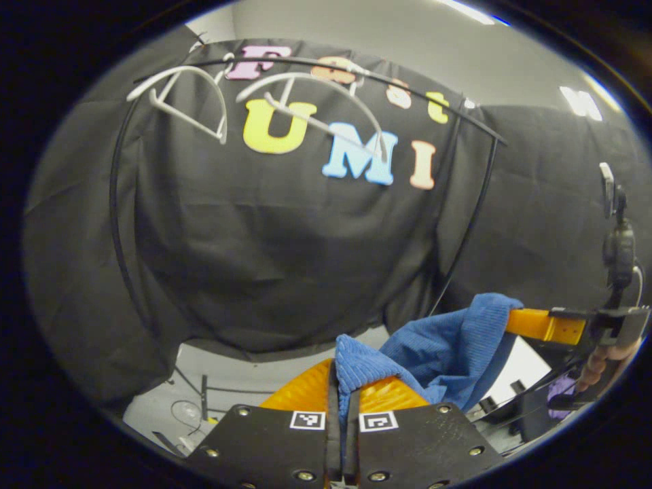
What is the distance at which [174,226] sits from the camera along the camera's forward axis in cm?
77.8

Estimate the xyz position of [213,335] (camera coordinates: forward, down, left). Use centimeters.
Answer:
(111.3, 63.9, 71.2)

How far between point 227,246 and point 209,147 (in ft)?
1.614

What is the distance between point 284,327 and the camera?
3.819 feet

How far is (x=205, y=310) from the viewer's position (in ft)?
3.249

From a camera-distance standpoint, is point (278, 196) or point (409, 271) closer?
point (278, 196)

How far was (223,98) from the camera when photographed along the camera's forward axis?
25.20 inches

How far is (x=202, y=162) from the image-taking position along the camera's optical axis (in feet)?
2.369

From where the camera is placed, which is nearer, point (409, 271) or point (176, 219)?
point (176, 219)

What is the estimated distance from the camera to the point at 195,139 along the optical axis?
2.212 ft

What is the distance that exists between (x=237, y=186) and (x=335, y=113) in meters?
0.563

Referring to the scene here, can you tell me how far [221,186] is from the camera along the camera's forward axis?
786mm

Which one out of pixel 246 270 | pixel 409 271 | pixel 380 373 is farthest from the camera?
pixel 409 271

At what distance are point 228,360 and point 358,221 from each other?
4.054 feet

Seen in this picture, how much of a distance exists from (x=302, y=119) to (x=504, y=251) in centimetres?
124.3

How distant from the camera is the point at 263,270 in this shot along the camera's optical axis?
982 mm

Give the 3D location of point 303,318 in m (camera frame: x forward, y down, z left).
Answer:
(1.171, 0.477, 0.130)

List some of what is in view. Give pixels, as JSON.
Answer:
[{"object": "black metal clothes rail", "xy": [379, 82]}, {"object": "blue ribbed-knit garment", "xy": [447, 346]}]
